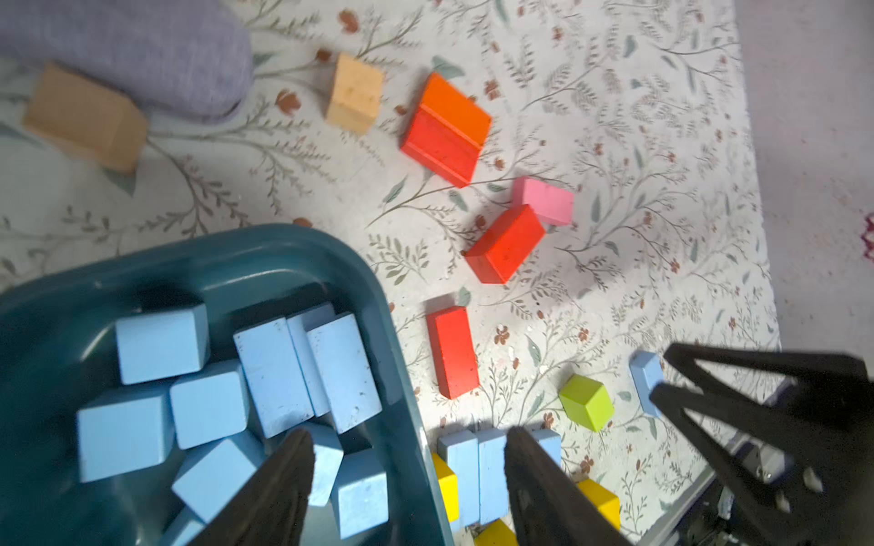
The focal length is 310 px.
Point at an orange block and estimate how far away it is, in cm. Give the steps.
Position in the image: (505, 245)
Edges: (478, 277), (535, 213)
Size in the image = √((535 - 478)² + (277 - 213)²) = 86 px
Real size ≈ 6.5 cm
Distance = focal length × real size / size in the image = 310 × 6.5 / 86 = 23.4 cm
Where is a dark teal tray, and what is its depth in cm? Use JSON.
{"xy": [262, 271], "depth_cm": 18.4}
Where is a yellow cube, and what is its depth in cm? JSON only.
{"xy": [605, 501], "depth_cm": 27.4}
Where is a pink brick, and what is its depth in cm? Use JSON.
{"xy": [551, 199], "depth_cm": 26.1}
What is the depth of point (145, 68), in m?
0.133
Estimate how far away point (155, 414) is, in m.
0.140
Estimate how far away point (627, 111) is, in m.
0.322
